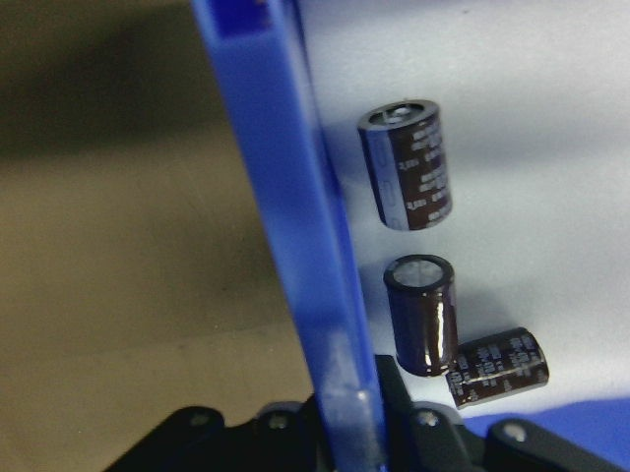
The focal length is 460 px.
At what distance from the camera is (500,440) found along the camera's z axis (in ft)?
0.334

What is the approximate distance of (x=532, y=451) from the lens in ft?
0.327

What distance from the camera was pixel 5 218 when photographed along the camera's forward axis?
242 millimetres

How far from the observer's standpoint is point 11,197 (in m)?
0.237

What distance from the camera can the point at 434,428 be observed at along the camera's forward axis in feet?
0.362

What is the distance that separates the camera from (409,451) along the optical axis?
10.5cm

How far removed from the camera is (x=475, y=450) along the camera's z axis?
3.94 inches

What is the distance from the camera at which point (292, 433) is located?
0.106 m

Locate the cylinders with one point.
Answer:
[413, 167]
